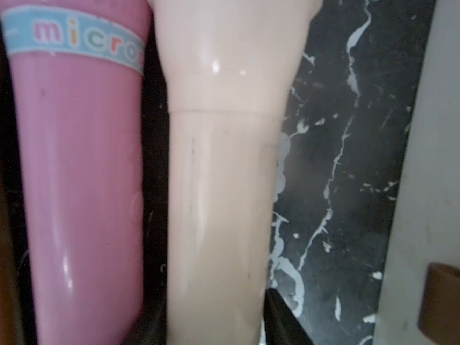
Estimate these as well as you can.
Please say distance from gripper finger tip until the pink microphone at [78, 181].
The distance separating the pink microphone at [78, 181] from the fingertips is 6.8 cm.

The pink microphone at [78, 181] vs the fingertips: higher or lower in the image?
The pink microphone at [78, 181] is higher in the image.

